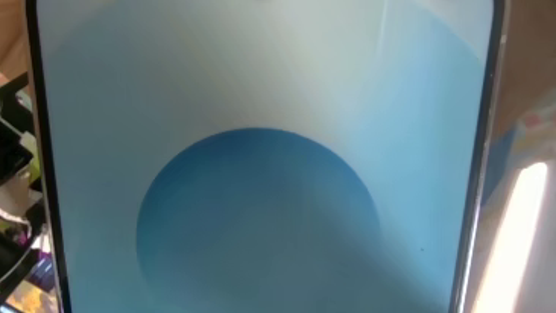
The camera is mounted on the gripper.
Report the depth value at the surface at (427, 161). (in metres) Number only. 0.079
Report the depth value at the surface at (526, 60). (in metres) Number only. 0.957
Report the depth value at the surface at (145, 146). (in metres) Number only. 0.079
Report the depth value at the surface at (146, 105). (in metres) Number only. 0.077
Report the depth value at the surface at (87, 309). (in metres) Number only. 0.086
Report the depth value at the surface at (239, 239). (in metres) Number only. 0.083
